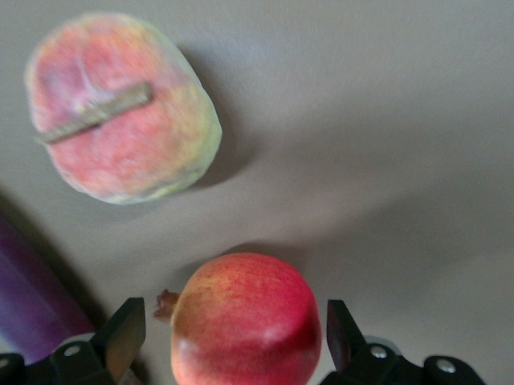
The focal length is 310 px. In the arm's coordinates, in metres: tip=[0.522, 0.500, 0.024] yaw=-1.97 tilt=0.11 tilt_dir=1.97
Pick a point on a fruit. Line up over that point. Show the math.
Fruit: pixel (243, 318)
Going straight down, the gripper lands at: (238, 306)
Error right in the image ≈ 0.007 m
Error up in the image ≈ 0.014 m, ignoring height (the point only appears below the landing spot because of the viewpoint)
Image right, in the arm's axes = (cos(yaw), sin(yaw)) = (cos(-1.97), sin(-1.97)) = (-0.389, -0.921)
Image up, in the arm's axes = (-sin(yaw), cos(yaw)) = (0.921, -0.389)
Move = error right · image right + error up · image up = 0.007 · (-0.389, -0.921) + 0.014 · (0.921, -0.389) = (0.010, -0.012) m
Target = tip + move = (0.522, 0.500) + (0.010, -0.012) = (0.532, 0.488) m
Length of the move = √(0.010² + (-0.012)²) = 0.016 m
Lined up before moving (within 0.02 m)? 0.016 < 0.02, so yes
